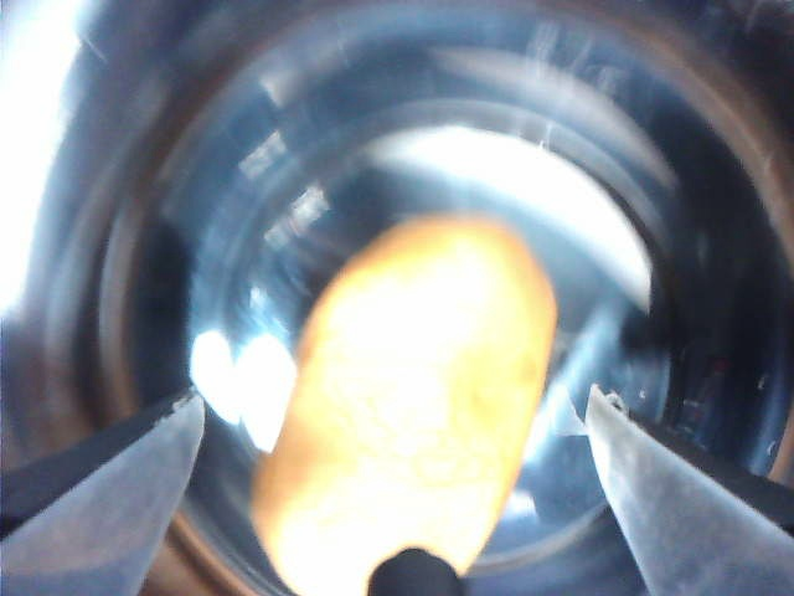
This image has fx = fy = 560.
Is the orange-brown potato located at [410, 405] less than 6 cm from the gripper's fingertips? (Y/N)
Y
